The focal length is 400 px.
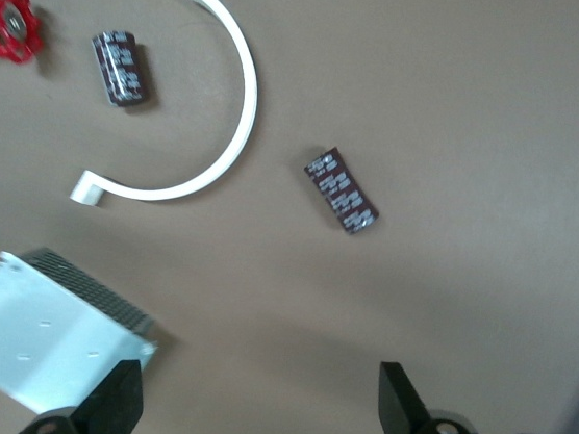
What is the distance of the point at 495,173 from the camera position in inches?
12.64

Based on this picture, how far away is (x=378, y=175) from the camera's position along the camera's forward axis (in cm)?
32.1

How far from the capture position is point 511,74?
31.3 centimetres

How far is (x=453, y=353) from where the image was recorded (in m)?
0.337

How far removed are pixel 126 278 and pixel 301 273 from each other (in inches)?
5.68

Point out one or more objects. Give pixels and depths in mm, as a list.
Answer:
- grey metal box (48, 330): 295 mm

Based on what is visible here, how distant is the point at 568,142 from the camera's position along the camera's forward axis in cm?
31.9

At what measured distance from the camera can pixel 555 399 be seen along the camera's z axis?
1.122ft

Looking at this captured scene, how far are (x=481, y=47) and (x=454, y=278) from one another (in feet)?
0.594

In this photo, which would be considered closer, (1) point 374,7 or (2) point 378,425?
(1) point 374,7

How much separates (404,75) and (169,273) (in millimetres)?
243

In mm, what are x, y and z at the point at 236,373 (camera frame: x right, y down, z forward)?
(-45, 133, 338)

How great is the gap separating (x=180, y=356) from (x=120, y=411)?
0.217m

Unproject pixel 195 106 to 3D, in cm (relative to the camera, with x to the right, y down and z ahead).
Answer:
(-7.3, -8.5, 31.5)

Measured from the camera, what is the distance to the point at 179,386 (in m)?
0.339

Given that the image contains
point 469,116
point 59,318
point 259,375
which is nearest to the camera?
point 59,318

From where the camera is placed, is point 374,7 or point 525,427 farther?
point 525,427

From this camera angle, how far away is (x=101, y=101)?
0.314 metres
